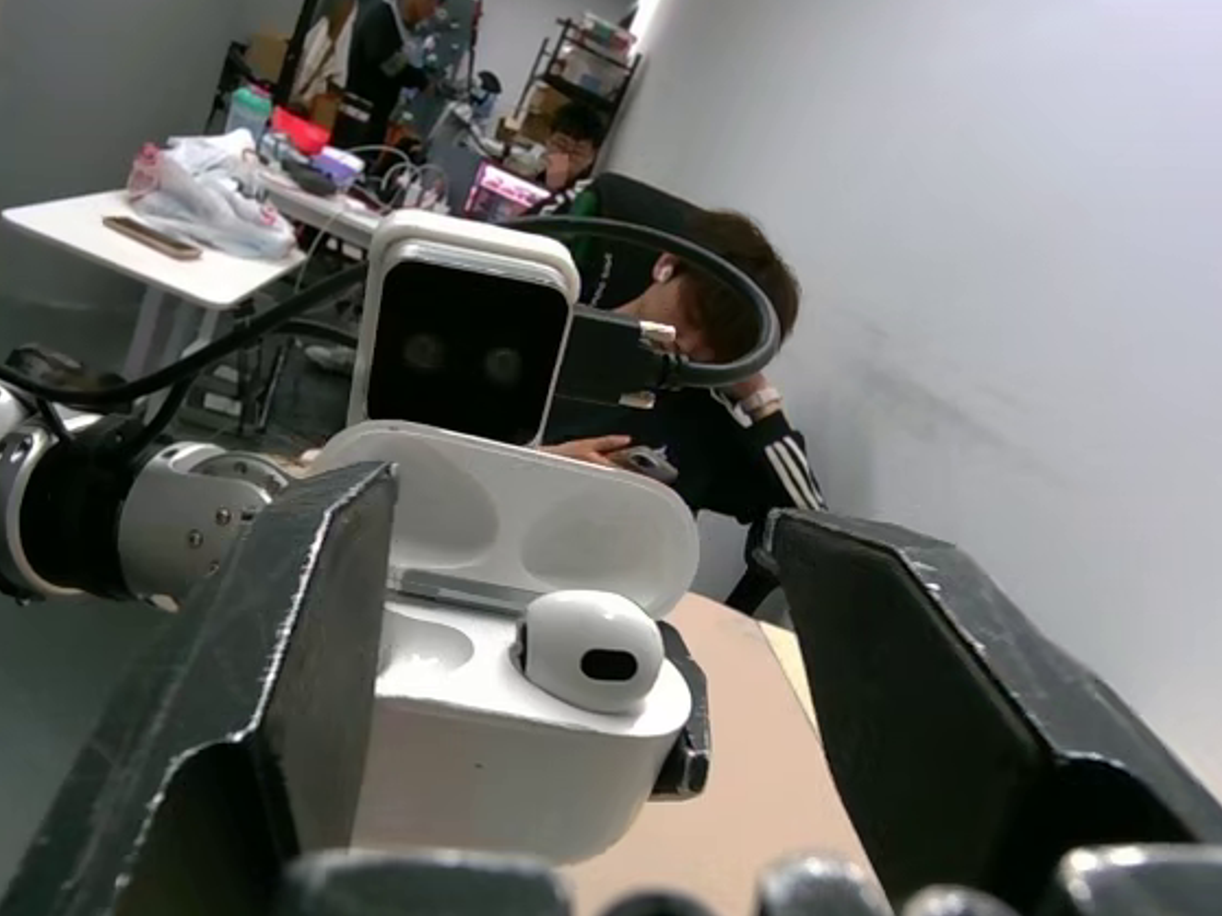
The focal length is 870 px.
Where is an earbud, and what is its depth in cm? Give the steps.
Position in the image: (586, 643)
Opposite edges: (523, 620), (659, 675)
Size in the image = sqrt((659 - 523)**2 + (675 - 620)**2) = 147 px
Actual size ~ 2.1 cm
Depth = focal length * actual size / size in the image = 870 * 2.1 / 147 = 12.4 cm
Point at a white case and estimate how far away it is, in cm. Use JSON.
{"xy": [484, 764], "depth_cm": 12.2}
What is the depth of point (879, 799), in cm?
7.8
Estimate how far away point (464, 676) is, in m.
0.124
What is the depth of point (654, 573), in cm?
15.4
